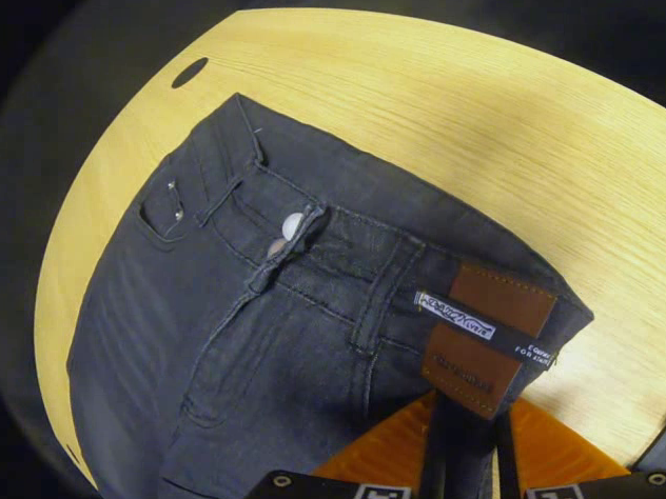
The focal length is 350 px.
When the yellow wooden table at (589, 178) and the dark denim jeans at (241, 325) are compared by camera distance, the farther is the dark denim jeans.
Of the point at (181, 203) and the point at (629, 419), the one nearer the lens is the point at (629, 419).
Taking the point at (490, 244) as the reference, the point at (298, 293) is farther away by 3.2 cm.
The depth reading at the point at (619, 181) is 12.3 cm.
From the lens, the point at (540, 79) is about 15.9 cm away.
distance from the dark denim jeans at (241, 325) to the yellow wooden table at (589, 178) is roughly 20.5 cm
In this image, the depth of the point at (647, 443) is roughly 8.2 cm.
